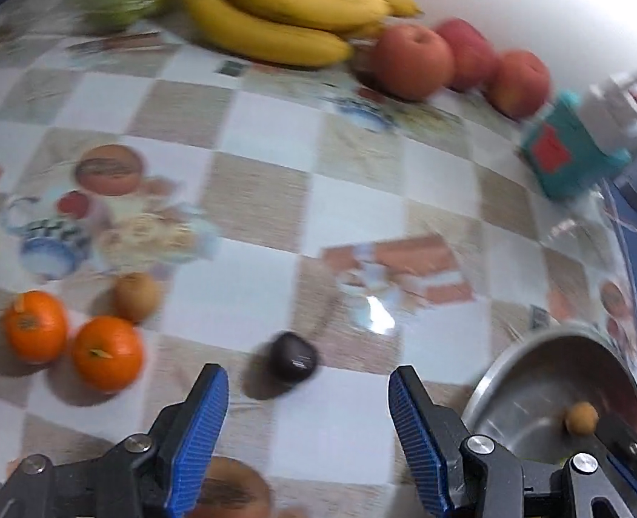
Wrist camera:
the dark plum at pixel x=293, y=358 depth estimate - 6.8 inches
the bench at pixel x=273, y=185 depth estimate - 9.2 inches
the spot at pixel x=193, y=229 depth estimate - 8.1 inches
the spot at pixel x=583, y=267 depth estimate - 11.3 inches
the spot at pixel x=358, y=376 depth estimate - 7.7 inches
